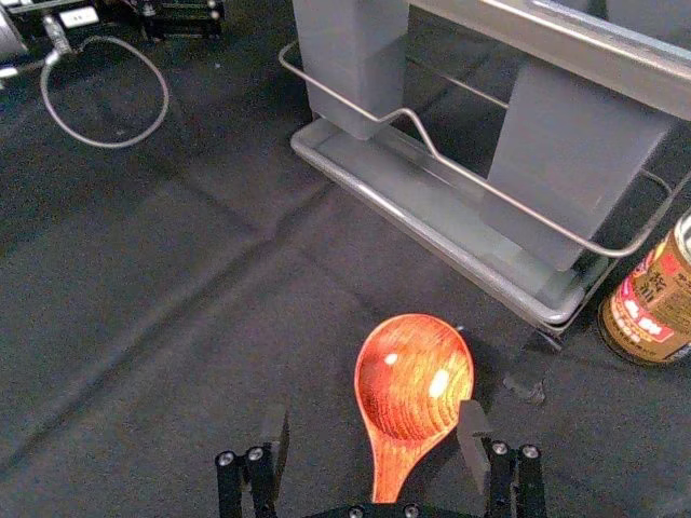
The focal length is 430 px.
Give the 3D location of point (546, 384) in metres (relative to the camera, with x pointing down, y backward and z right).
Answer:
(0.072, -0.242, 0.116)

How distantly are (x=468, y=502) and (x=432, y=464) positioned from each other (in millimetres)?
24

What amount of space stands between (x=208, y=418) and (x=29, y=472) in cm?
10.4

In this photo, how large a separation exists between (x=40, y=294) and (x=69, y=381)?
0.248 ft

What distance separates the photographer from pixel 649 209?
303 mm

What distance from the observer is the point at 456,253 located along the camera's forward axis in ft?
0.899

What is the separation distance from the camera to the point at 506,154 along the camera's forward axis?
208 mm

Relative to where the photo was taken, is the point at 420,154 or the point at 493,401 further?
the point at 420,154

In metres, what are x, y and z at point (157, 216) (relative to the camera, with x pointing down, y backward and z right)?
(-0.034, -0.326, -0.144)

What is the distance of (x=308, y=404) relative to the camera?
24.8 centimetres

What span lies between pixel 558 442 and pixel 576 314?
0.075 metres

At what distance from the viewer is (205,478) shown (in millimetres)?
231

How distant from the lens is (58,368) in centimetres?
26.8

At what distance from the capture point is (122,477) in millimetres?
235

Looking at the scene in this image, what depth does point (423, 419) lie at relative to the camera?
0.725 feet

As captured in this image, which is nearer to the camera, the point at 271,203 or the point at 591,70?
the point at 591,70

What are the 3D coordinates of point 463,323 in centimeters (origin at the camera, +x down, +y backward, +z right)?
(4.0, -26.5, 7.4)

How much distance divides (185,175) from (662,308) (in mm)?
328

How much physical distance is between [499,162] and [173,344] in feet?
0.730

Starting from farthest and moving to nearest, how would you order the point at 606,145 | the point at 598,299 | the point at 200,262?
the point at 200,262 > the point at 598,299 > the point at 606,145

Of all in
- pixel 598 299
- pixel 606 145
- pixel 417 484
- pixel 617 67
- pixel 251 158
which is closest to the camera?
pixel 617 67

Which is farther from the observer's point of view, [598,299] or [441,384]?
[598,299]

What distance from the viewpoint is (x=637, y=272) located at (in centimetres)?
21.5
